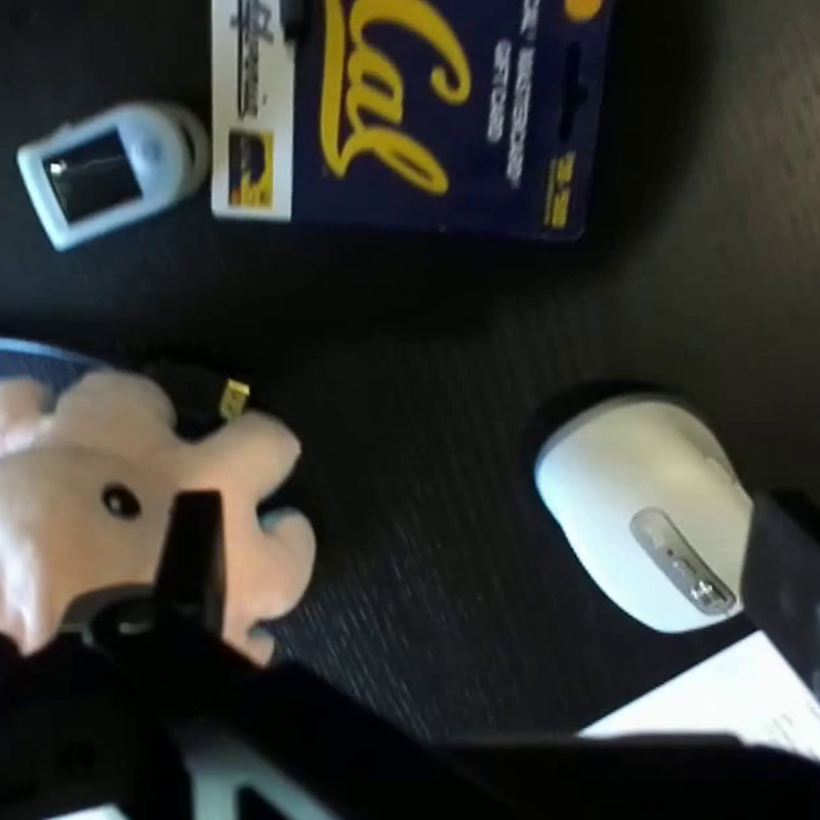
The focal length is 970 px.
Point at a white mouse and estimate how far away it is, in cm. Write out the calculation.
Position in the image: (641, 489)
Edge pixels: (592, 408), (722, 620)
Size in the image = sqrt((722 - 592)^2 + (620 - 408)^2) = 249 px
Actual size ≈ 8.5 cm
Depth = focal length * actual size / size in the image = 970 * 8.5 / 249 = 33.1 cm
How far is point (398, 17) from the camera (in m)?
0.32
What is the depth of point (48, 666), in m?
0.11
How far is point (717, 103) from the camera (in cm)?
31.1
